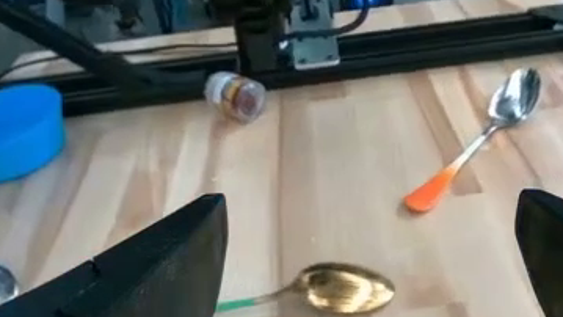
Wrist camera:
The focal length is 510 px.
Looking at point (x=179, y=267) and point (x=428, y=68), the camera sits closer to point (x=179, y=267).
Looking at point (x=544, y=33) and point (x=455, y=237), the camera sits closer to point (x=455, y=237).
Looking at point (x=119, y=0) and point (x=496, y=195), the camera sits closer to point (x=119, y=0).
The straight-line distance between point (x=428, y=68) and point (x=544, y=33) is 139 mm.
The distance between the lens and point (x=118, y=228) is 443 mm.
